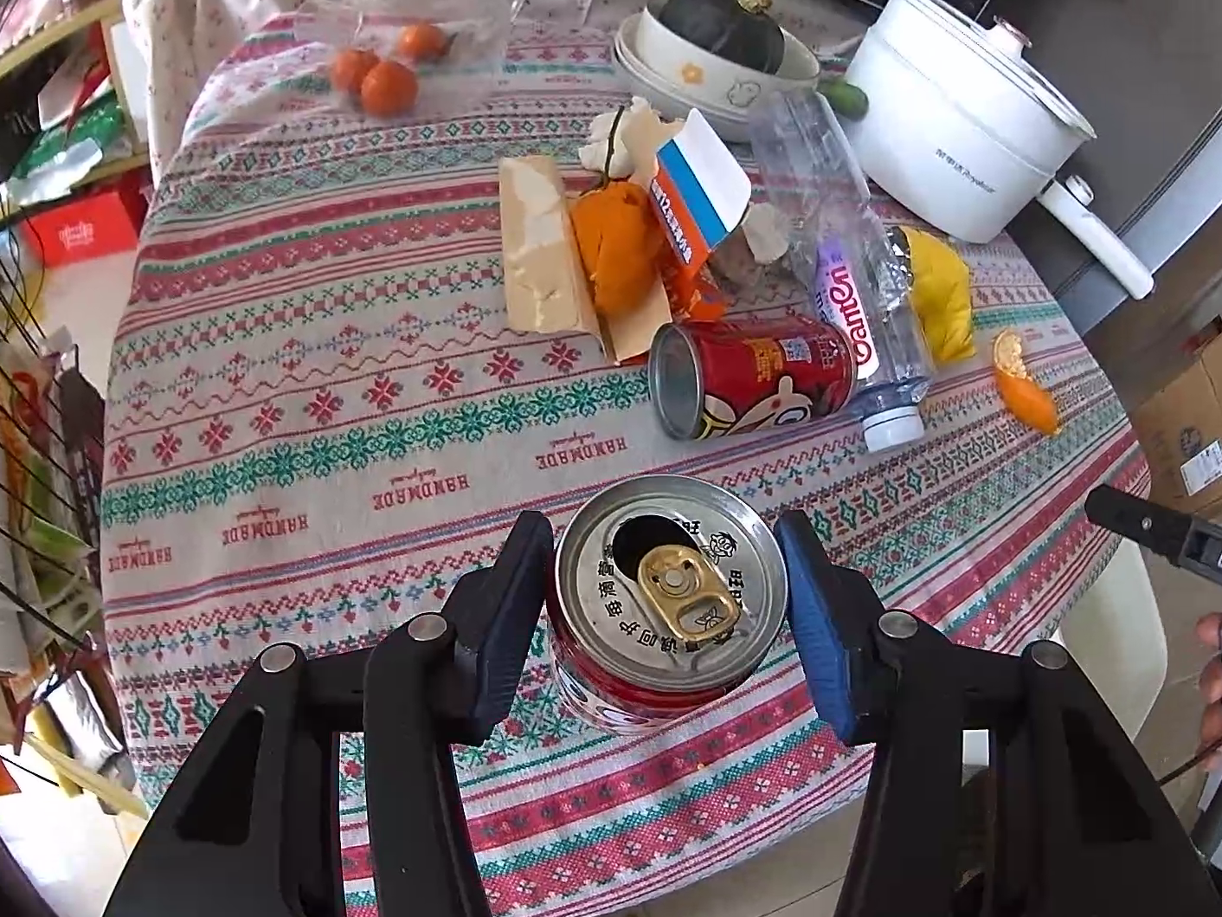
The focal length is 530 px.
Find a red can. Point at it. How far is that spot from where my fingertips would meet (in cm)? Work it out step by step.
Where the fingertips would meet: at (666, 526), depth ~ 13.1 cm
Red can: at (717, 379), depth ~ 20.7 cm
Ahead = object depth - fingertip depth = 20.7 - 13.1 = 7.6 cm
Right of the fingertips ~ 2.0 cm
Down from the fingertips ~ -3.8 cm
Total distance = sqrt(ahead**2 + right**2 + down**2) = sqrt(7.6**2 + 2.0**2 + (-3.8)**2) = 8.7 cm
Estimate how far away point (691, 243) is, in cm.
21.4
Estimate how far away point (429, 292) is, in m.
0.24
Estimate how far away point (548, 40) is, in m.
0.41
